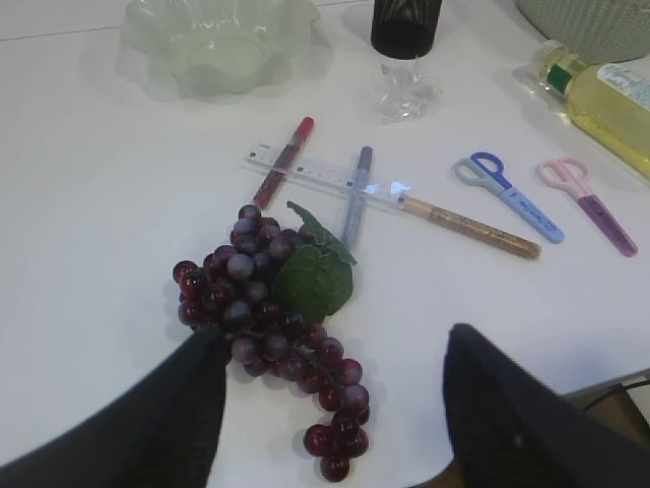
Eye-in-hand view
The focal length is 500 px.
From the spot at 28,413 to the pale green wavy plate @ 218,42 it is 46.2 cm.
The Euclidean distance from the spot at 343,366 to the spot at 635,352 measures 22.8 cm.
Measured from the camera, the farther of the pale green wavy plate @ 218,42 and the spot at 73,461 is the pale green wavy plate @ 218,42.
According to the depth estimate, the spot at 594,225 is 45.9 cm from the camera.
